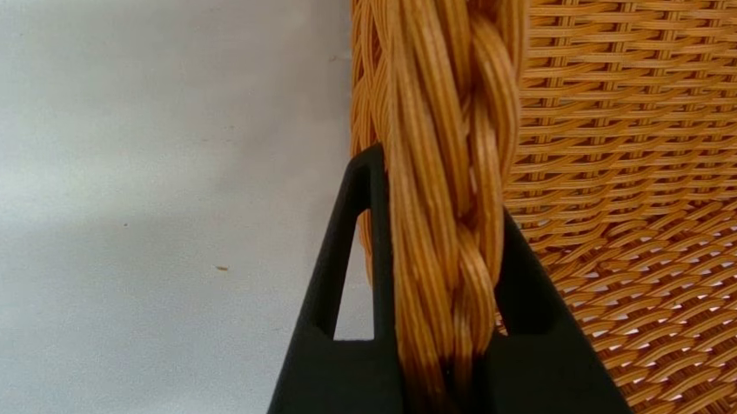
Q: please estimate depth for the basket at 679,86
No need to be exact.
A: roughly 18 centimetres
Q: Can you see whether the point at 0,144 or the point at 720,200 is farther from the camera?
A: the point at 720,200
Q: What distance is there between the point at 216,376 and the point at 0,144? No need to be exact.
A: roughly 9 centimetres
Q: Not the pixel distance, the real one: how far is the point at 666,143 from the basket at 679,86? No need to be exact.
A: roughly 2 centimetres
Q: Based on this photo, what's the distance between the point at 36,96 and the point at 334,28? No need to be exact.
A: roughly 7 centimetres
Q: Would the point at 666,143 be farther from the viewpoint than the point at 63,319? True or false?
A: true
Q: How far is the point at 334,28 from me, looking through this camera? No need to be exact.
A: roughly 15 centimetres
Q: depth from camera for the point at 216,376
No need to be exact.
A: roughly 18 centimetres
